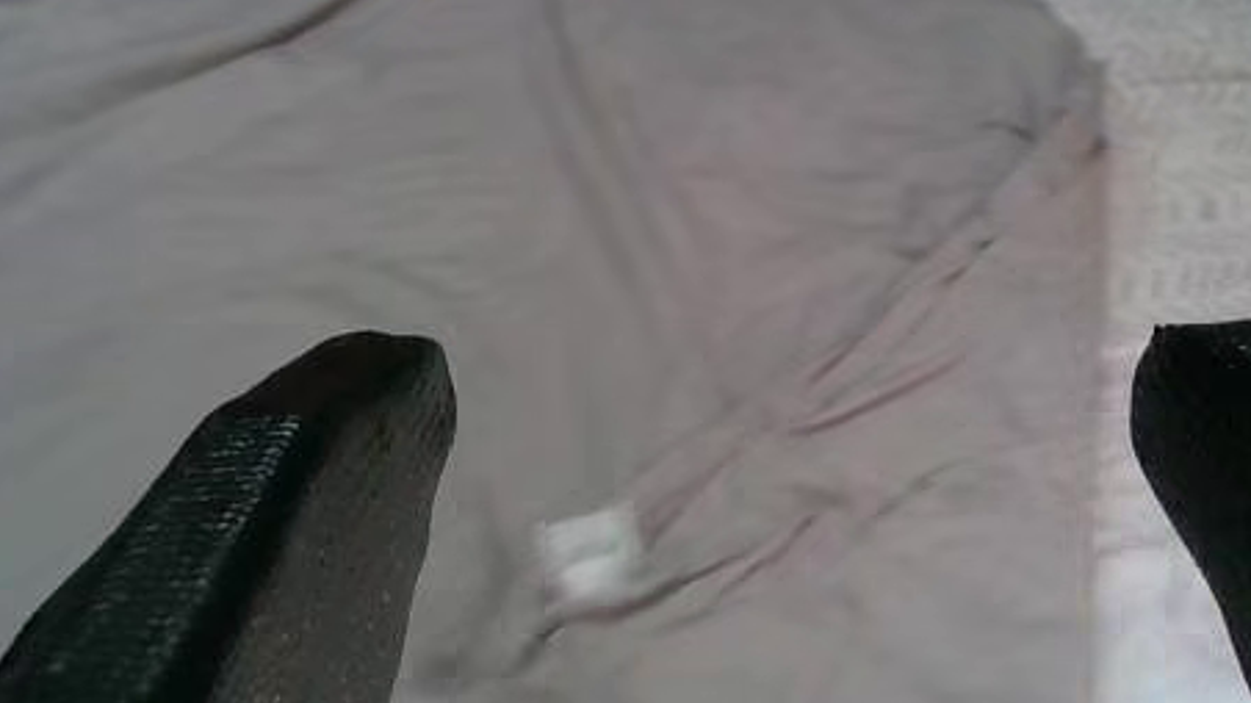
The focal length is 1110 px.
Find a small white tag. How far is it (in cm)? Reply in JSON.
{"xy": [590, 554], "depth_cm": 42.9}
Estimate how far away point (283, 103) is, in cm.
83.9
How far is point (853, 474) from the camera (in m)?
0.48
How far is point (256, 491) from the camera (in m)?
0.07
